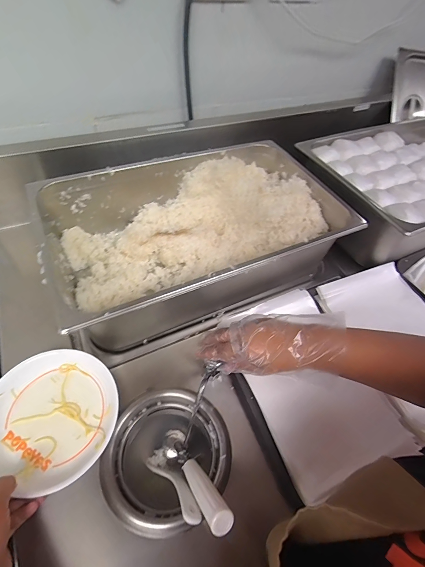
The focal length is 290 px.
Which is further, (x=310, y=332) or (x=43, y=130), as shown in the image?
(x=43, y=130)

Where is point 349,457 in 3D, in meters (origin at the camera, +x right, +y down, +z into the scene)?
(0.198, 0.251, 0.424)

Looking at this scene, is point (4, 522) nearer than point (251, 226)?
Yes

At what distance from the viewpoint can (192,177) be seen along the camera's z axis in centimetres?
62.6

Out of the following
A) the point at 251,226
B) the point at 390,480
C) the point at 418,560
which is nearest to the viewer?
the point at 418,560

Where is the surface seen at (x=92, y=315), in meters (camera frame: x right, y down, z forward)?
(-0.193, 0.052, 0.474)

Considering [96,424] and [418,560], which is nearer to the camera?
[418,560]

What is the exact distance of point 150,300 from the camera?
393 mm

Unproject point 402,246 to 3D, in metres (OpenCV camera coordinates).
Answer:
(0.410, -0.079, 0.633)

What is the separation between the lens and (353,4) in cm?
72.0

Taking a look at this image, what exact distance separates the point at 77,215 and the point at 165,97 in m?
0.336

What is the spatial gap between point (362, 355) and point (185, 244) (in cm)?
36.9

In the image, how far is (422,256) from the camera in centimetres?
65.6

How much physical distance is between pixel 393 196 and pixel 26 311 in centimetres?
73.3

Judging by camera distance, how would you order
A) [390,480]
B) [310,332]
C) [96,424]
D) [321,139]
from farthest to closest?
[321,139] → [96,424] → [310,332] → [390,480]

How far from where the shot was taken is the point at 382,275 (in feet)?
1.912

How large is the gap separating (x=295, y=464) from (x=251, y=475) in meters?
0.094

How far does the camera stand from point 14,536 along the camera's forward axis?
33.6cm

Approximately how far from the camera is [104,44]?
56.3cm

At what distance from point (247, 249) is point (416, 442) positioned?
421 mm

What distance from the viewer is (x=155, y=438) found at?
467 millimetres

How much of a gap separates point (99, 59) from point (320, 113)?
0.555m

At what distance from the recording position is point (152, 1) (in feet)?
1.723
